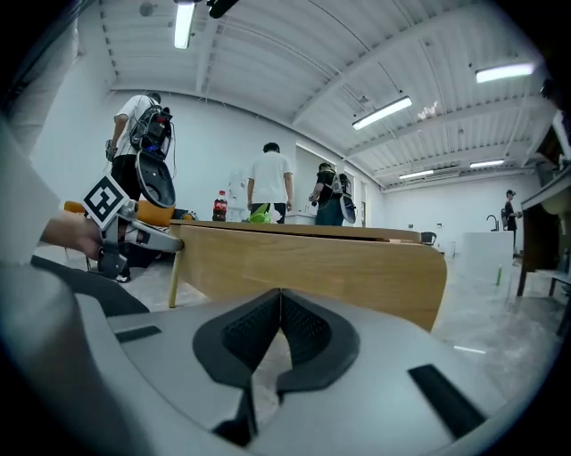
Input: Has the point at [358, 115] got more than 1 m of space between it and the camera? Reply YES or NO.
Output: YES
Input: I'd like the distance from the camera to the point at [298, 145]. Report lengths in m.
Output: approximately 2.93 m
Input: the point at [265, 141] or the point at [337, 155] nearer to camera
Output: the point at [265, 141]
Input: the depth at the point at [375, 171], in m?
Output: approximately 4.22 m
